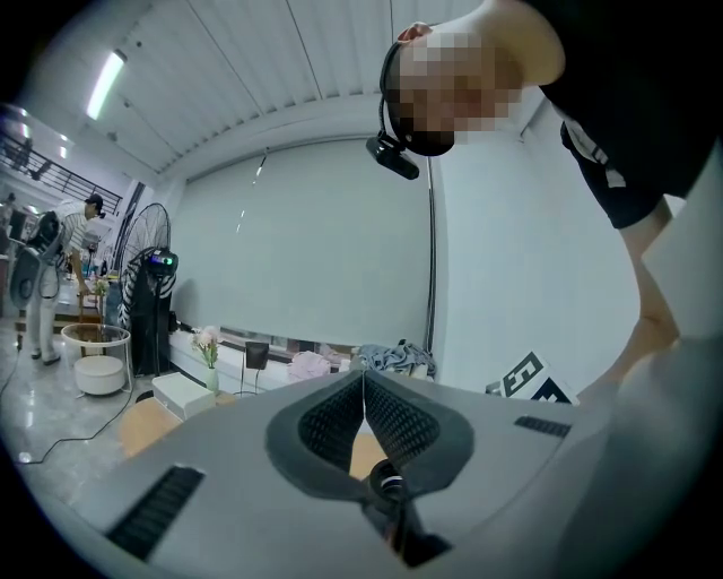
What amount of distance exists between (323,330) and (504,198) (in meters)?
1.683

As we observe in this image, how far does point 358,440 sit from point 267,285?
1283mm

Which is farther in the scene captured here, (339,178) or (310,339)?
(339,178)

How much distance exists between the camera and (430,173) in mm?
1274

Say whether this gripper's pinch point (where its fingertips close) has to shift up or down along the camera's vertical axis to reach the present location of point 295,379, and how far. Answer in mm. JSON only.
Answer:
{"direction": "down", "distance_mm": 541}

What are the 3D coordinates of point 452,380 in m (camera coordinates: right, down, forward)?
(0.517, 0.540, 0.853)

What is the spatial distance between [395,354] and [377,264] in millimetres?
643

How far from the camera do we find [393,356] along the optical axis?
935mm

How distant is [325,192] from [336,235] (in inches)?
17.11

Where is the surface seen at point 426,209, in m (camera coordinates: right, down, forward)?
(0.504, -0.626, 1.248)

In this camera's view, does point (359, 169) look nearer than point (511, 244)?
No

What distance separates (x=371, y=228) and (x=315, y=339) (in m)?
0.948

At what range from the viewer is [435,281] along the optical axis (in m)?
1.181

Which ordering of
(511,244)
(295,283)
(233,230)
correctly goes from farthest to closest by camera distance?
1. (233,230)
2. (295,283)
3. (511,244)

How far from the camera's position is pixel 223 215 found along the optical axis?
1476 millimetres

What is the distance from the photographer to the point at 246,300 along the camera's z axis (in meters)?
1.328

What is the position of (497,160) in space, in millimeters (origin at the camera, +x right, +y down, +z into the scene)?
(1126, -1075, 1002)

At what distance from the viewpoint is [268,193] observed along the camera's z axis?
142.5 cm

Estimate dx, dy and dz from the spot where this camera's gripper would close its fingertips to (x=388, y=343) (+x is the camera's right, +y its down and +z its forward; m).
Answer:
(0.168, 0.345, 1.072)

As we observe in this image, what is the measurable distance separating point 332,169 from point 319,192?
0.283 m

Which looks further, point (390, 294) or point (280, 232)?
point (280, 232)

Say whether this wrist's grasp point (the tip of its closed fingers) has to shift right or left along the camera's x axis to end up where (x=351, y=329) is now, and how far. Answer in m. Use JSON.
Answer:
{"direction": "left", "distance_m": 0.092}

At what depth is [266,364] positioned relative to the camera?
1125 millimetres

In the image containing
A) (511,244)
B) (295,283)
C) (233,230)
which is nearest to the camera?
(511,244)

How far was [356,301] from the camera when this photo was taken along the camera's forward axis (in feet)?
4.038

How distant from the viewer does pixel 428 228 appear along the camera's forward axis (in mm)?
1231

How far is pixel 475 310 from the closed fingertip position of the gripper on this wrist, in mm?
1018
